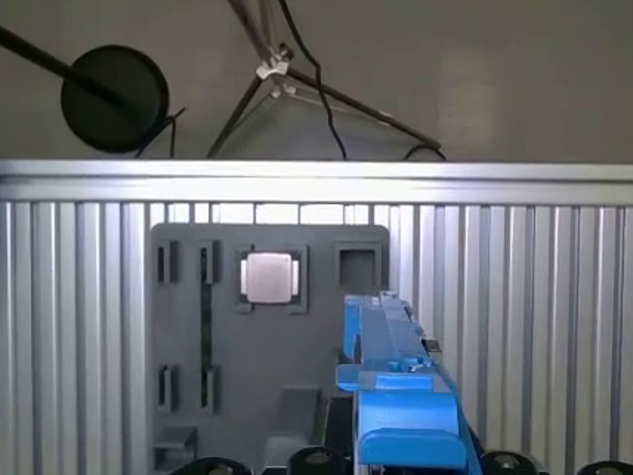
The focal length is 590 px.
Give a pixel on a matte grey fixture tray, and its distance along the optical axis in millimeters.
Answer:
[213, 360], 509 millimeters

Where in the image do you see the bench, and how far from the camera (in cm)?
(604, 315), 50.8 cm

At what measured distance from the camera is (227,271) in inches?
19.82

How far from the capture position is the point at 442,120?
1317 millimetres

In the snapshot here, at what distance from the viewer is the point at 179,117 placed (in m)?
1.31

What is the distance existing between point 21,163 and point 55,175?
0.03 meters

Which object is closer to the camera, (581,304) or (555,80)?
(581,304)

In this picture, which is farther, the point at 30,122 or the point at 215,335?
the point at 30,122

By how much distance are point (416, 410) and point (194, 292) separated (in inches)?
15.94

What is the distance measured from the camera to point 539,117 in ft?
4.30

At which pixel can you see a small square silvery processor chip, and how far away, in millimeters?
[266, 277], 494 millimeters

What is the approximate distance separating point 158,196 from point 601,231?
39.1 cm

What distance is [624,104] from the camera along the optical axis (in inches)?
51.45

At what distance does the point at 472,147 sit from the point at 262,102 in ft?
1.58

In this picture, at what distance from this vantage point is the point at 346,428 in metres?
0.13

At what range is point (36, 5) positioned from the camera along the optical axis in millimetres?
1328

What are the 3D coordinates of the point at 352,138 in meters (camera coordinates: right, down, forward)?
(0.081, -0.221, 1.305)

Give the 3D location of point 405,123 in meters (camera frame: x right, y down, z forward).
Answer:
(0.202, -0.257, 1.318)

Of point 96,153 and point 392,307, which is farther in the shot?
point 96,153

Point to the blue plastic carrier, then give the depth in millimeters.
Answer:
(407,444), 112 millimeters

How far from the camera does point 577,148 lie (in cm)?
131.0
